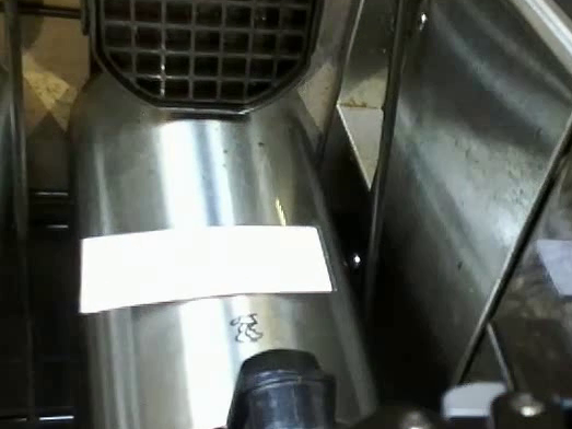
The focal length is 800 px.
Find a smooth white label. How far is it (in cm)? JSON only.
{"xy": [163, 266], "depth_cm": 34.5}
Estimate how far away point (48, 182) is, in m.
0.539
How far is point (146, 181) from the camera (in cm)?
39.2
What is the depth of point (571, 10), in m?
0.294
